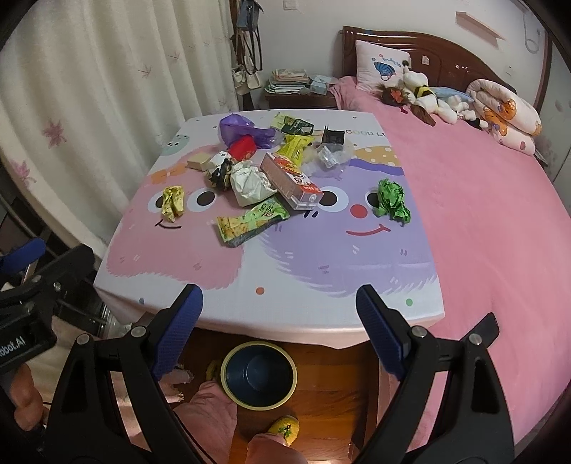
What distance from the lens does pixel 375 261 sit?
1.246 feet

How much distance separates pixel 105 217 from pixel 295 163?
58.0 cm

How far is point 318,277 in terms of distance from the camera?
0.37 metres

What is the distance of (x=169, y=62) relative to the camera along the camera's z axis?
601 millimetres

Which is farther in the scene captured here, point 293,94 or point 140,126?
point 293,94

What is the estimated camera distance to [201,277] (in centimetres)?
37.1

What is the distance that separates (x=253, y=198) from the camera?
0.45 metres

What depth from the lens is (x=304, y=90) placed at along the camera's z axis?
55.38 inches

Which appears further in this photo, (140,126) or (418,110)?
(418,110)

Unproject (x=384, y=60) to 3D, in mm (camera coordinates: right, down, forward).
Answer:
(802, -1301, 1173)

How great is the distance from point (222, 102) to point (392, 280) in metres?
1.28

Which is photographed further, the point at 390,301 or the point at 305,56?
the point at 305,56

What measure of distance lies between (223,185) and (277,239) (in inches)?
7.26

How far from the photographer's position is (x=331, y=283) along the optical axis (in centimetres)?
36.4

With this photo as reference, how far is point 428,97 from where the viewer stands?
3.400 feet

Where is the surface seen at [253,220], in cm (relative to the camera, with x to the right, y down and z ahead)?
(-5.8, -1.2, 41.8)

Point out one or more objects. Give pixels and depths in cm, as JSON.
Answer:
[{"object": "purple bag", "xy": [237, 126], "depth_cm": 54.7}, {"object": "green snack bag", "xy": [249, 219], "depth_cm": 41.9}, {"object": "cartoon-printed table cover", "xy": [307, 270], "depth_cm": 37.9}, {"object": "long red box", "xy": [291, 178], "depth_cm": 42.9}, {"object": "green crumpled ball", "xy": [392, 201], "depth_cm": 41.4}, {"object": "yellow crumpled wrapper", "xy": [173, 203], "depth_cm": 44.4}]

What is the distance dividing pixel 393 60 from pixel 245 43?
116.0 centimetres
